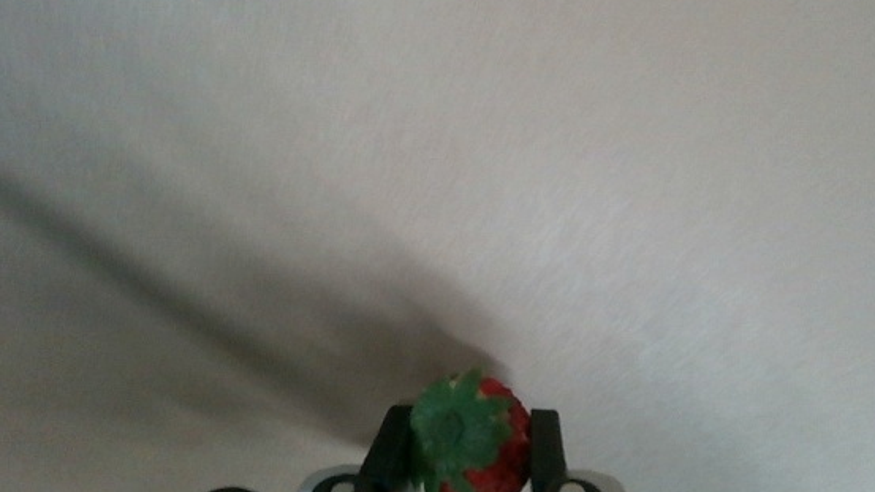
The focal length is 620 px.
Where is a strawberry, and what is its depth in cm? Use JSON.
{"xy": [469, 420], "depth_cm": 13.8}
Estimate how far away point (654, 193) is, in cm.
17.0
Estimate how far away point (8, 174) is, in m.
0.135
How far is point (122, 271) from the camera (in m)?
0.143
